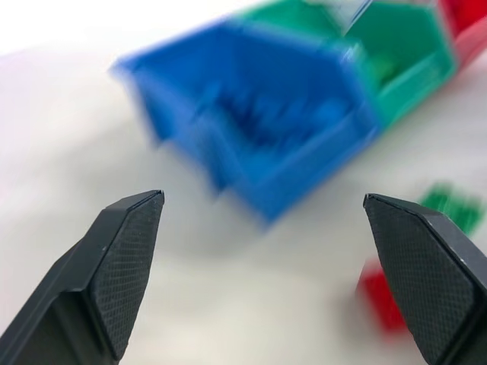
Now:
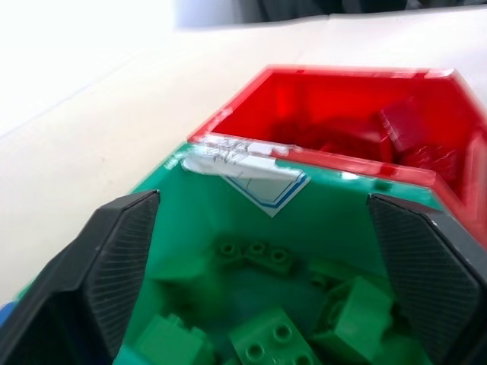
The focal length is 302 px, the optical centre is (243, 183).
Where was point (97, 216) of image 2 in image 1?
on the gripper
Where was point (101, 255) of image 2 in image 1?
on the gripper
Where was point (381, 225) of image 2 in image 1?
on the gripper
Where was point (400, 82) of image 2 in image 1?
out of view
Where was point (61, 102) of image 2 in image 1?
out of view
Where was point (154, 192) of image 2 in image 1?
on the gripper
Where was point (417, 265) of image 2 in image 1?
on the gripper
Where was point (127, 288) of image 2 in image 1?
on the gripper
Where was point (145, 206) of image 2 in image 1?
on the gripper
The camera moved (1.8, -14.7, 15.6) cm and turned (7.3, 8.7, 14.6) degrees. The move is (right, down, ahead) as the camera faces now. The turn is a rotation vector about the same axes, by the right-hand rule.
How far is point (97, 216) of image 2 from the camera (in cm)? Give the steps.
Match in image 1: it moves with the camera, so can't triangulate
Depth by eye ~ 7.4 cm
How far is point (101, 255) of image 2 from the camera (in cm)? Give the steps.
Match in image 1: it moves with the camera, so can't triangulate
Depth by eye ~ 6.2 cm
